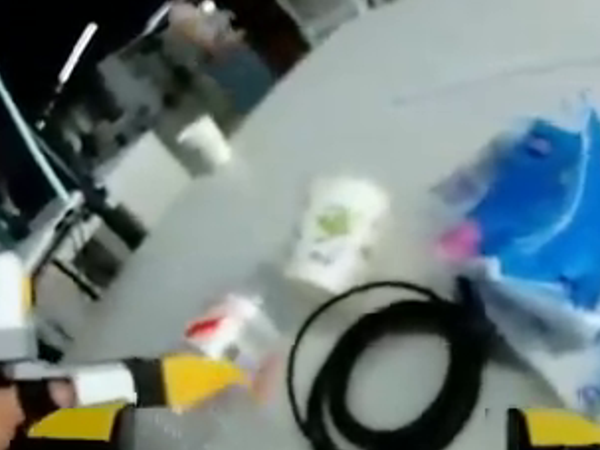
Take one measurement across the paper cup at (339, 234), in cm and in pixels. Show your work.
Real size: about 5.0 cm
Edges: (302, 222), (373, 246)
Size in pixels = sqrt((373 - 302)^2 + (246 - 222)^2) = 75 px
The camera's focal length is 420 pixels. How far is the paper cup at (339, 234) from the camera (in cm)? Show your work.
Depth = focal length * real size / size in pixels = 420 * 5.0 / 75 = 28.0 cm
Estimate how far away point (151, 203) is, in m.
2.009
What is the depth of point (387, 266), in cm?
29.9
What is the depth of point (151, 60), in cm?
422.1
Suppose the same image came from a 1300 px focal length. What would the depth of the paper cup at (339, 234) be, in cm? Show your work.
Depth = focal length * real size / size in pixels = 1300 * 5.0 / 75 = 86.7 cm
